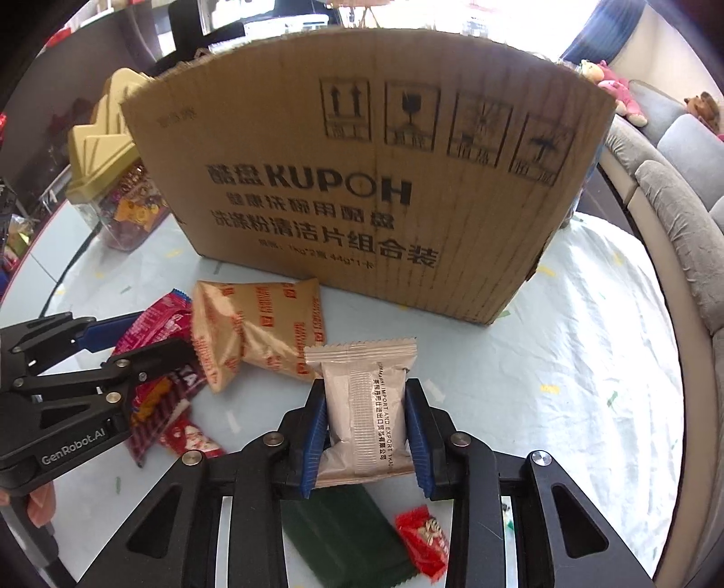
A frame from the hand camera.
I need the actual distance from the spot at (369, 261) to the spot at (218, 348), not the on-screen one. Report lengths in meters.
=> About 0.091 meters.
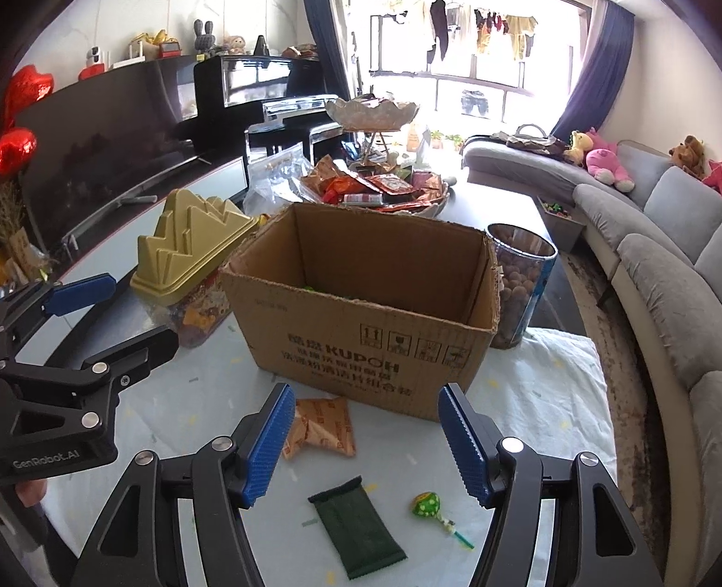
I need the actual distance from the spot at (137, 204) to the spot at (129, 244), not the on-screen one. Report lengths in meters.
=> About 0.270 meters.
